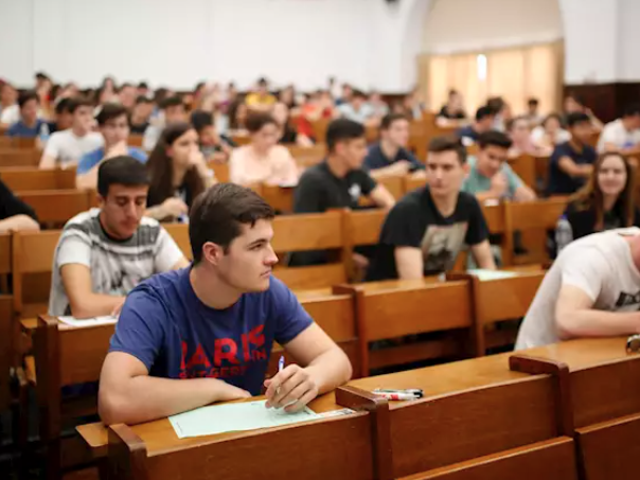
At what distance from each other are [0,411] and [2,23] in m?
14.0

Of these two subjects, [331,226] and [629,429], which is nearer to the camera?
[629,429]

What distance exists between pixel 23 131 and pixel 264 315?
24.6ft

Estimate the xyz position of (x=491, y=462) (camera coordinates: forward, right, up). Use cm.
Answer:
(181, 35, -46)

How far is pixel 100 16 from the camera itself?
16.3 meters

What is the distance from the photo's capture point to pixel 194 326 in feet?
6.72

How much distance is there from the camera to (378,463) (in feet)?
5.49

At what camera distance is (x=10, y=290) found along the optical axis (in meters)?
3.81

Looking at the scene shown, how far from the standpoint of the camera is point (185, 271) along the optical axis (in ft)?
6.91

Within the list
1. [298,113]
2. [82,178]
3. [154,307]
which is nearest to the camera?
[154,307]

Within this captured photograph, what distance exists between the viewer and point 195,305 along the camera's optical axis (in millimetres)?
2063

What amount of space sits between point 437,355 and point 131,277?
1175mm

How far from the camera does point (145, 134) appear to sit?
9.17 meters

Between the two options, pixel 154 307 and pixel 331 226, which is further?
pixel 331 226

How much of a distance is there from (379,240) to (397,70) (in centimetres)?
1442

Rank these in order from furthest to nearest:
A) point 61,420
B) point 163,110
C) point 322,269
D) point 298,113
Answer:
point 298,113, point 163,110, point 322,269, point 61,420

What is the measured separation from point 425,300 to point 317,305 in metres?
0.46

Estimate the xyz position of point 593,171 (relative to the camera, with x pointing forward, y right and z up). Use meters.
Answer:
(4.45, 1.40, 0.35)

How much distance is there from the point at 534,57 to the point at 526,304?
14.1 metres

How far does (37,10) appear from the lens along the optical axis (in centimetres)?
1579

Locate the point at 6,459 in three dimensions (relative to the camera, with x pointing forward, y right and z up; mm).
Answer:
(3196, -1134, -794)

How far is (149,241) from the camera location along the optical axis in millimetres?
3033

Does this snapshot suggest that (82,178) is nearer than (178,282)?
No
